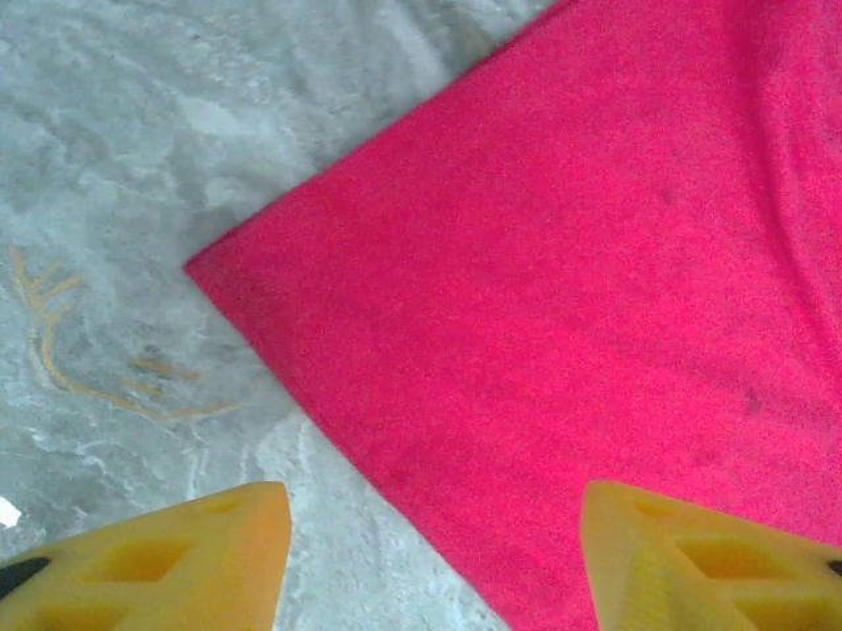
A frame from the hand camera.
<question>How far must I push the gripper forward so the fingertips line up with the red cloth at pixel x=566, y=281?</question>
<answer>Estimated 4.3 in.</answer>
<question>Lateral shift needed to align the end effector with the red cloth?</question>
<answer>Around 1.9 in to the right.</answer>
